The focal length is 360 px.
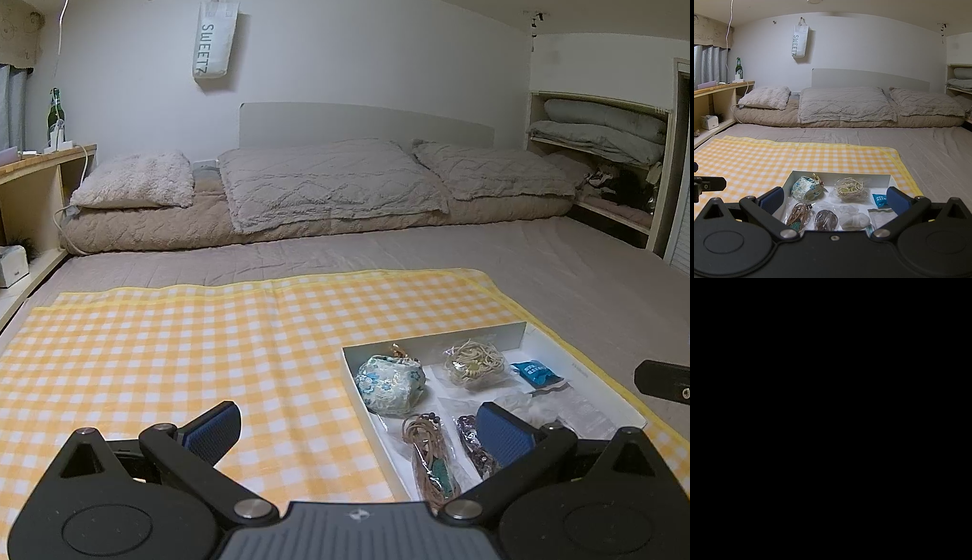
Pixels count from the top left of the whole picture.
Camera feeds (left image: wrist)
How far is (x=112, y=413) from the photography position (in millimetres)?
353

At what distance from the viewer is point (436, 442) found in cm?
33.3

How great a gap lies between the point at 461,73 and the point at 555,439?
1699 mm

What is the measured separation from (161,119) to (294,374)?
112.8cm

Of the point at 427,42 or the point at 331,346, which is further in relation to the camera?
the point at 427,42

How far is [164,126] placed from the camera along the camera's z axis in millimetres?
1098

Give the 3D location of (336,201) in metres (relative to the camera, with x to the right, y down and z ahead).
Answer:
(-0.024, -0.238, 1.054)

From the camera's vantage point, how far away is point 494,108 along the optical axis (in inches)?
58.62

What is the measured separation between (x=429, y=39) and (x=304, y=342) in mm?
1420

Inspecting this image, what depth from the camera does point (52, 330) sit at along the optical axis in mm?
482

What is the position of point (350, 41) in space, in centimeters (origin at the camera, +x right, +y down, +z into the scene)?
(1.5, -95.5, 118.2)

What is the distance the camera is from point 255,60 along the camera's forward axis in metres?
1.109

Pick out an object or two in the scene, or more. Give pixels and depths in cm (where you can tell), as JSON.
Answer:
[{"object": "yellow checked cloth", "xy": [168, 346], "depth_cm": 50.7}, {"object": "bagged dark bead string", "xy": [472, 439]}, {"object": "bagged brown cord", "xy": [429, 456]}, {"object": "blue sachet", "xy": [537, 373], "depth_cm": 43.9}, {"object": "floral drawstring pouch", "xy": [391, 384], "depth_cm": 39.9}, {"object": "shallow white box", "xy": [599, 389], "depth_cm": 37.1}]

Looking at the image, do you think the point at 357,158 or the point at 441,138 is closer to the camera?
the point at 357,158

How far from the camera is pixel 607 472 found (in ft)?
0.180

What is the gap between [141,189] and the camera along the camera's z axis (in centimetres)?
86.7

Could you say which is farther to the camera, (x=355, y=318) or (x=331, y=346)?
(x=355, y=318)

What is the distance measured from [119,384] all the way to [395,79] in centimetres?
142.4
